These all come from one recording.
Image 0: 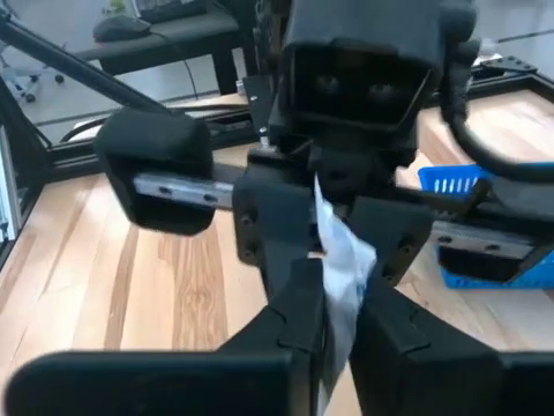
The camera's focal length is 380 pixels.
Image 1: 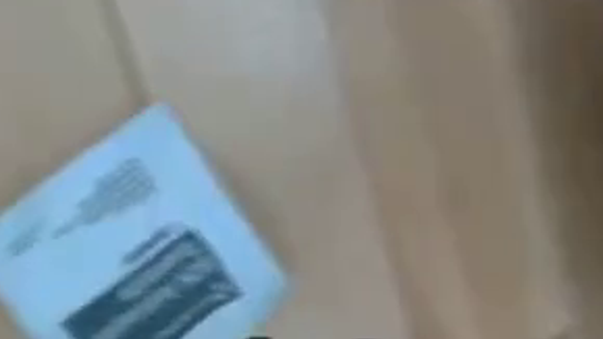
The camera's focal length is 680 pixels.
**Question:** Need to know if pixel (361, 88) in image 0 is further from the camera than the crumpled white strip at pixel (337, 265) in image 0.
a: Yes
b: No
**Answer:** a

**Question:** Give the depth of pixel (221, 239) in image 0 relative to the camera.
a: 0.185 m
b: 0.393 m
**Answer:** b

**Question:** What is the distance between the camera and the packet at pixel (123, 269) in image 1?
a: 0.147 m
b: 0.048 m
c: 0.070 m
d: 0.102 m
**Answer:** a

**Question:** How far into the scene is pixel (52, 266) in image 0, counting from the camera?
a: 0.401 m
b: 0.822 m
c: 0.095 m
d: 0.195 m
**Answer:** a

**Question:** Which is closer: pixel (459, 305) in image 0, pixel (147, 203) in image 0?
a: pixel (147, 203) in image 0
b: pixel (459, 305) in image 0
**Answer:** a

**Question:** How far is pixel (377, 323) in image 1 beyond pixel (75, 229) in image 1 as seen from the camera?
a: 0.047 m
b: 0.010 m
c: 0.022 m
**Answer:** c

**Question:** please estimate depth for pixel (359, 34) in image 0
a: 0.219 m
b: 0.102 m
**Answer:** b

